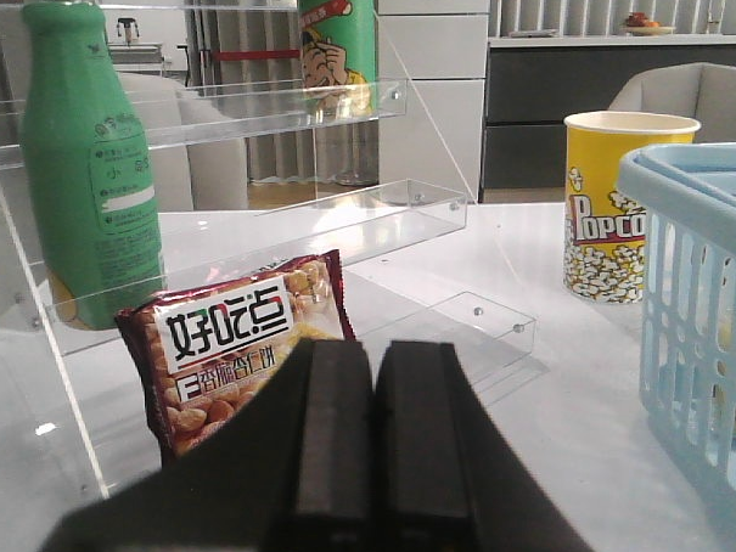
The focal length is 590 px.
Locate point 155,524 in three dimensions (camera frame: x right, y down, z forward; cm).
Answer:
(-2.2, 2.6, 6.4)

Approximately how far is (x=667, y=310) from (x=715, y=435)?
0.075m

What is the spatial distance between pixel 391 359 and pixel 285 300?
267mm

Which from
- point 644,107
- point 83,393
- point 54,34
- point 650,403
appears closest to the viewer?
point 54,34

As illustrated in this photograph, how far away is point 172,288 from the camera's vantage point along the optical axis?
0.357m

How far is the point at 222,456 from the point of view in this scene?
0.258ft

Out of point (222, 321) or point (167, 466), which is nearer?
point (167, 466)

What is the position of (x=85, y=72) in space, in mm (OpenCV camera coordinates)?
(-149, -108, 315)

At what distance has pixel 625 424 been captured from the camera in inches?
16.73

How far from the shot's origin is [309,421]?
3.55 inches

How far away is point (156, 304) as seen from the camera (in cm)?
32.7

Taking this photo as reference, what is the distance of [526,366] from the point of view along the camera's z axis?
1.637 ft

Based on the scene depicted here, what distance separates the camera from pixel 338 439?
0.286ft

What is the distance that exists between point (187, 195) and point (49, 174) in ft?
4.655

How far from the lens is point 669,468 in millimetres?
384

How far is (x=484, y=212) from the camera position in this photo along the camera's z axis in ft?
2.926

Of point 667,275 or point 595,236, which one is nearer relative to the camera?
point 667,275

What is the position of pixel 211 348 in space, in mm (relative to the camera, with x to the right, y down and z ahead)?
(-88, 40, 339)

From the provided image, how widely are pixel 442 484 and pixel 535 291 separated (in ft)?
1.908

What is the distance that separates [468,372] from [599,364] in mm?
110

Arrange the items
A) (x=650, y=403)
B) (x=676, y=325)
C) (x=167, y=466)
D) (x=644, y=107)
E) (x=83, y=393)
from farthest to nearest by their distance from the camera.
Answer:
(x=644, y=107)
(x=83, y=393)
(x=650, y=403)
(x=676, y=325)
(x=167, y=466)

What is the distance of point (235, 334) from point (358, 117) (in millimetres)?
246

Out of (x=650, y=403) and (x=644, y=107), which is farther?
(x=644, y=107)
